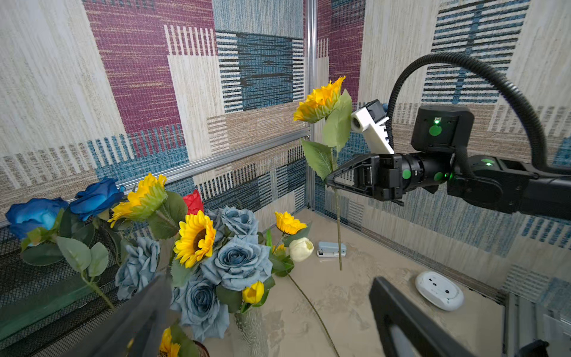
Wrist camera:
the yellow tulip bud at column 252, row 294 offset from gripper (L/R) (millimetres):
left by 32
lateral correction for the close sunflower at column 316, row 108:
right
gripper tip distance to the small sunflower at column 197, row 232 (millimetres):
250
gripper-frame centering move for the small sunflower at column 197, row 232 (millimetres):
left by 123, then down by 128
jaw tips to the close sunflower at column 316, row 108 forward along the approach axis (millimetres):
245
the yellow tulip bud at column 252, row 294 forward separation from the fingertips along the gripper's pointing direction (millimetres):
111
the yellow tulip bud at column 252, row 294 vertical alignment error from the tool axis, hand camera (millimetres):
down by 173
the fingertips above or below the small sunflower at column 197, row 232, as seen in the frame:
below
